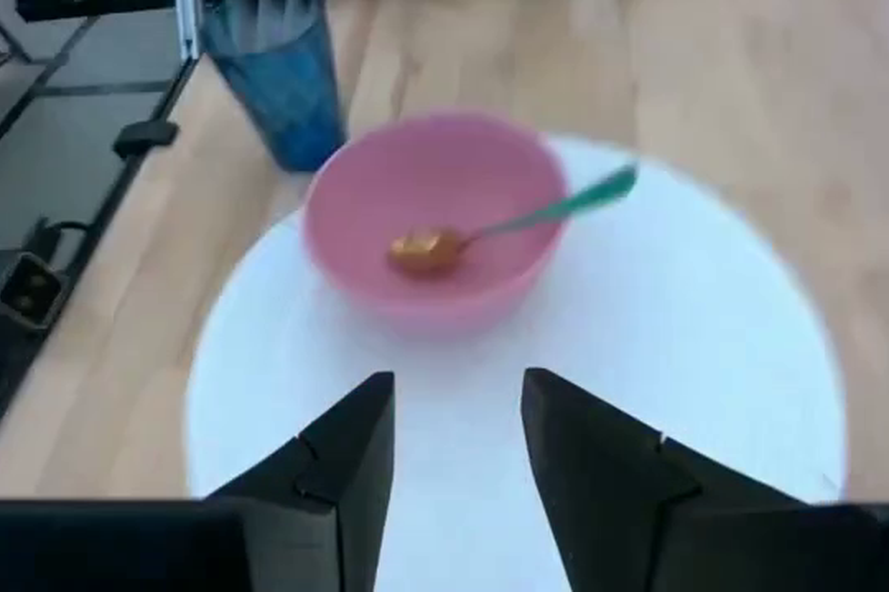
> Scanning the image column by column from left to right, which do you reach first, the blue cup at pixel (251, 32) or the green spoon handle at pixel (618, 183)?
the blue cup
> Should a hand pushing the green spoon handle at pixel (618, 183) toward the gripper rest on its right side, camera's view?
yes
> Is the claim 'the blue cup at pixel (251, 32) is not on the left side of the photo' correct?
no
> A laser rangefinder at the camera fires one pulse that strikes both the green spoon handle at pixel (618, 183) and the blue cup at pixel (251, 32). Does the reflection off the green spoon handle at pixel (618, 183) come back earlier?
yes
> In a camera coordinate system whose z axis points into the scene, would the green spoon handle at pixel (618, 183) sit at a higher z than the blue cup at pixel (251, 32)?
no
